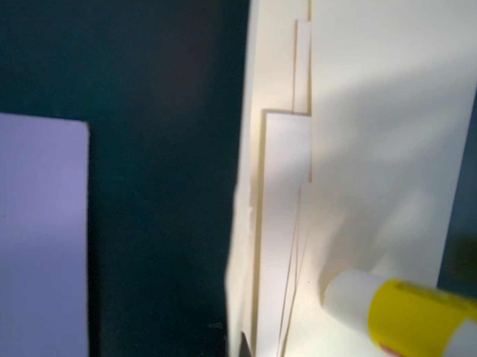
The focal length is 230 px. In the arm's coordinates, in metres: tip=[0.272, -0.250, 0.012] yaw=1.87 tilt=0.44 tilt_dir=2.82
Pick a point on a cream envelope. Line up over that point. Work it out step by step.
Cream envelope: pixel (369, 127)
Spot straight below the gripper: (232, 332)
Offset right in the image ≈ 0.061 m
Offset up in the image ≈ 0.080 m
Image right, in the arm's axes = (cos(yaw), sin(yaw)) = (cos(1.87), sin(1.87)) = (-0.295, 0.956)
Image up, in the arm's axes = (-sin(yaw), cos(yaw)) = (-0.956, -0.295)
Move = offset right · image right + offset up · image up = 0.061 · (-0.295, 0.956) + 0.080 · (-0.956, -0.295) = (-0.094, 0.035) m
New position = tip + move = (0.272, -0.250) + (-0.094, 0.035) = (0.178, -0.215) m
Distance to move = √((-0.094)² + 0.035²) = 0.100 m
Lined up before moving (within 0.02 m)? 0.100 ≥ 0.02, so no
